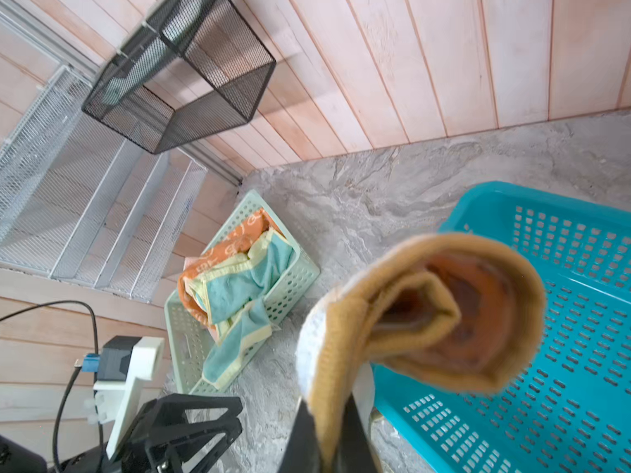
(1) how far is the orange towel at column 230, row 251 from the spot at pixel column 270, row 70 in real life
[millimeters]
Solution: 352 millimeters
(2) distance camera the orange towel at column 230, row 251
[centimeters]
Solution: 61.3 centimeters
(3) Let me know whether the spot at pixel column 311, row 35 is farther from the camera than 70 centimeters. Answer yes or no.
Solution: No
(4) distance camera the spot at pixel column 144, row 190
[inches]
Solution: 23.7 inches
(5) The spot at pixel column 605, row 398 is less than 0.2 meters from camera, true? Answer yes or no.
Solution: No
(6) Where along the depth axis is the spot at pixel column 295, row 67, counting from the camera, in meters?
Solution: 0.471 meters
